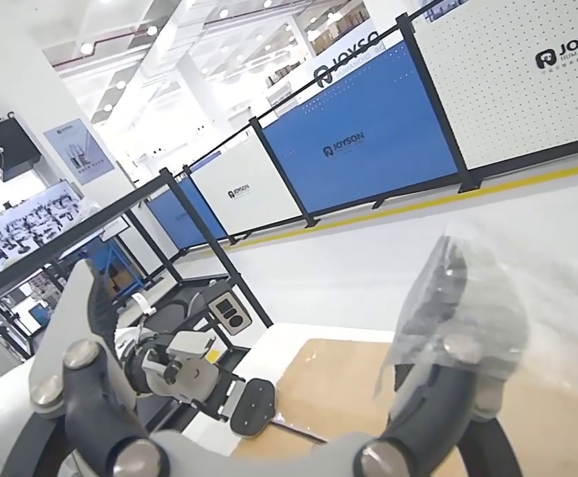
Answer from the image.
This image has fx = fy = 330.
(1) For this image, determine the depth of point (419,371). I need it in millimetres. Number only.
Solution: 77
(2) At what distance from the camera does point (379,157) appear (millimetres)? Number only.
Solution: 2254
(3) Say whether point (343,144) is located less than 940 millimetres from the camera that shot this. (Y/N)
Solution: N
(4) farther from camera: point (240,320) or point (298,392)?
Solution: point (240,320)
(5) Checking: how far is point (439,385) from my camera right now (millimetres)? Number only.
Solution: 70
